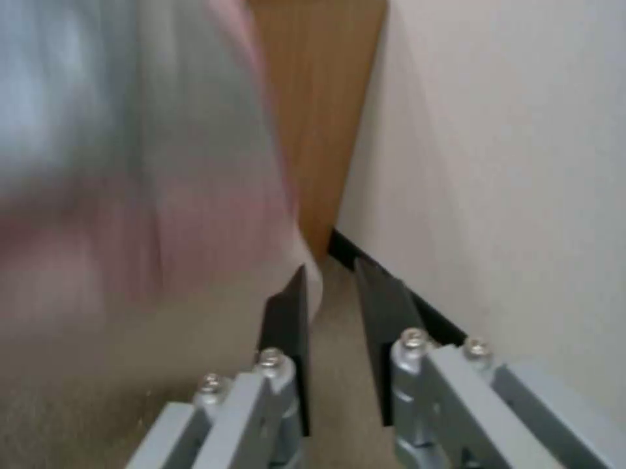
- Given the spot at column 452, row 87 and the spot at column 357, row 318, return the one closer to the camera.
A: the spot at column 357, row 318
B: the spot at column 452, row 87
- B
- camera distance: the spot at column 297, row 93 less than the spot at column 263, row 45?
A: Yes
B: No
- B
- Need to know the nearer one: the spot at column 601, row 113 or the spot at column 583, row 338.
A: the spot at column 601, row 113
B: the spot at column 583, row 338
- A
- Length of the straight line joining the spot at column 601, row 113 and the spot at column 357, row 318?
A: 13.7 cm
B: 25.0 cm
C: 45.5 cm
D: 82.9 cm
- C
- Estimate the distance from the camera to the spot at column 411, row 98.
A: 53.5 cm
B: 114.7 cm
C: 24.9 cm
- A
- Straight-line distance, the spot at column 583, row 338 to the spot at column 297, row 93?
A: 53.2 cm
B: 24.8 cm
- A
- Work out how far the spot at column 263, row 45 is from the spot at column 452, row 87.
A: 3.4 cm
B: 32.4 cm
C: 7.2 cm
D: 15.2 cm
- B
